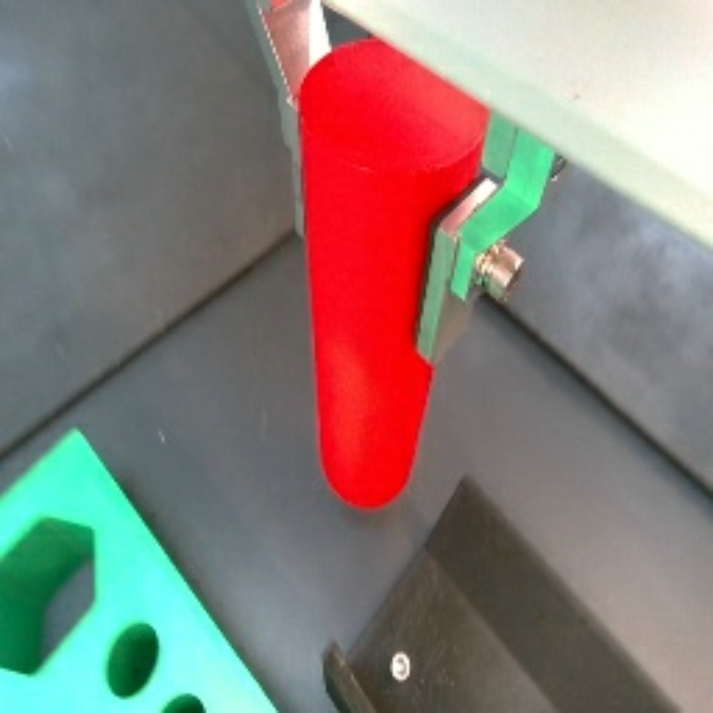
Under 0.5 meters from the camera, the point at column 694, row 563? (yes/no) yes
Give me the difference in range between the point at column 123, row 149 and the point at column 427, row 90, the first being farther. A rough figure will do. 0.16 meters.
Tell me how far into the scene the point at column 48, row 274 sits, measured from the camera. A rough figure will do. That's 0.27 meters.
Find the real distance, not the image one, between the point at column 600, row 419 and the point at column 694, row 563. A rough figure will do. I'd say 0.08 meters.
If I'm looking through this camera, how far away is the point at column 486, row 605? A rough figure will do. The depth is 0.23 meters.
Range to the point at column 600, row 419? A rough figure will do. Estimated at 0.30 meters.
